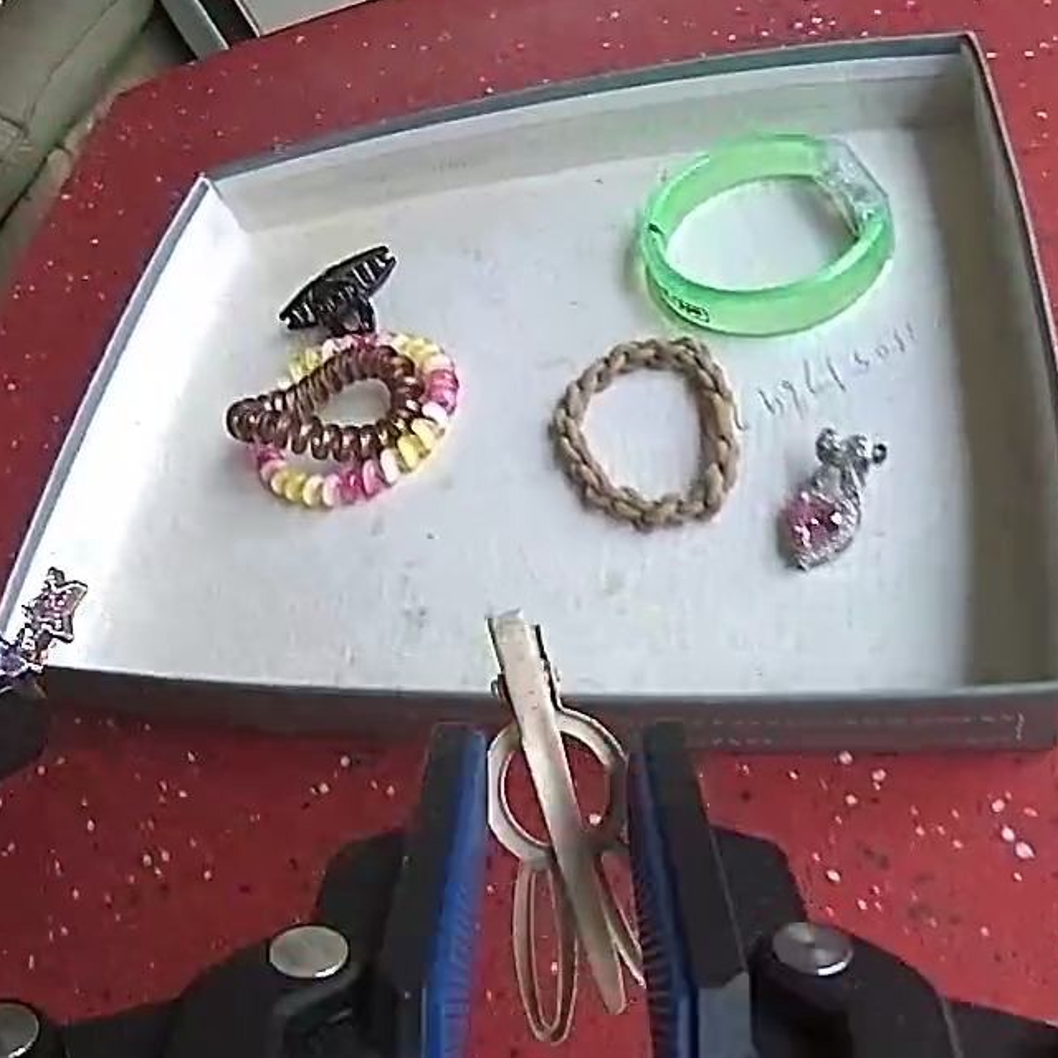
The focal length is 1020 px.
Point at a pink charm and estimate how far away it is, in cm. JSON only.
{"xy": [830, 501], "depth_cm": 23.1}
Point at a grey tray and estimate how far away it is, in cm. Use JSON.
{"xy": [1050, 435], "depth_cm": 20.7}
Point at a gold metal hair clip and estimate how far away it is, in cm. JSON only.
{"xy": [554, 799], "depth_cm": 12.7}
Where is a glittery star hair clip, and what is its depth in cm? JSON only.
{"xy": [50, 617], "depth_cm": 28.6}
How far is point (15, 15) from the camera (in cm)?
92.2
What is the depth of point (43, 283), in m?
0.459
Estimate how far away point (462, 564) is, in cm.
27.1
